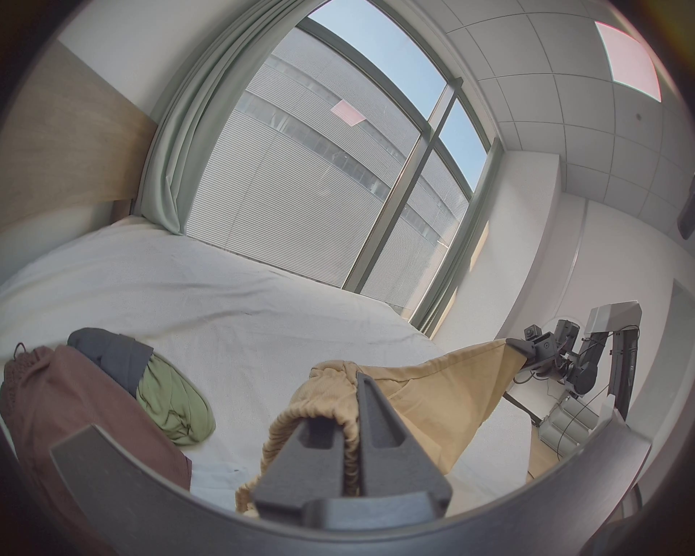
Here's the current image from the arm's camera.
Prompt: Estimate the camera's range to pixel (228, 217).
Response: 98.4cm.

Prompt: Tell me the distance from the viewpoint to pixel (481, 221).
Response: 188.5cm.

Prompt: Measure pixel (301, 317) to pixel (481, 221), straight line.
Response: 228.6cm.

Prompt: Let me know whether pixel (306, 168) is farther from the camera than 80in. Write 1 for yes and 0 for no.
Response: 0

